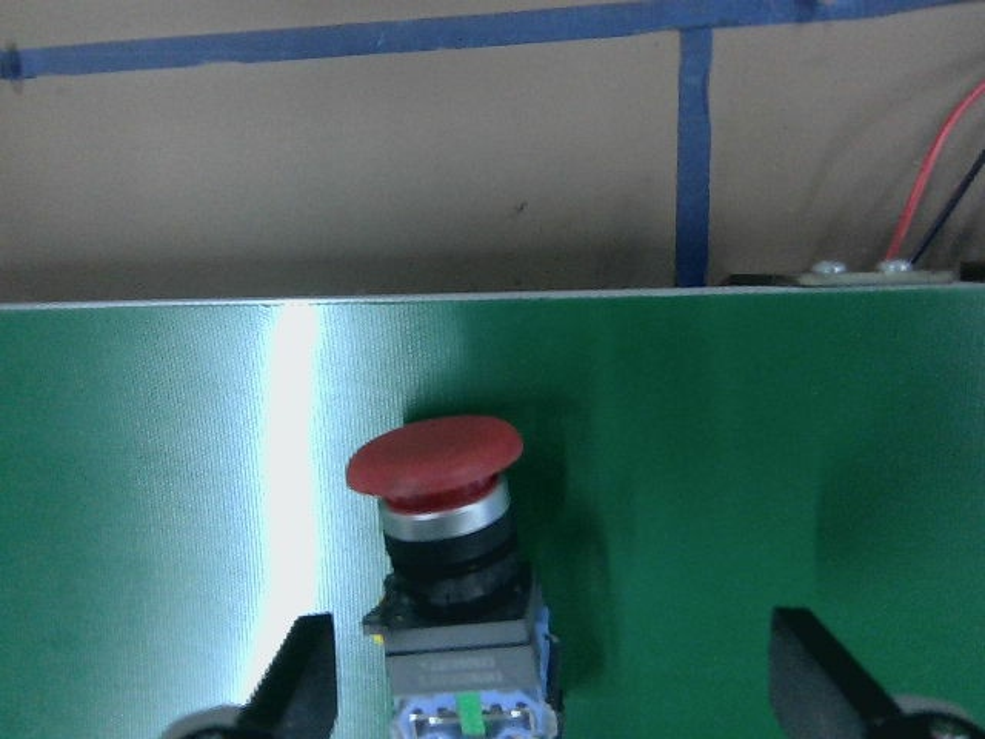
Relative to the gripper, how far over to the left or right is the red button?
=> The lateral shift required before the jaws line up with the red button is 1.0in left.
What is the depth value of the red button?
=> From where the picture was taken, the red button is about 5.9in away.
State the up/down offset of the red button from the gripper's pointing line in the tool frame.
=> In the end effector frame, the vertical misalignment between the approach axis and the red button is 1.5in up.
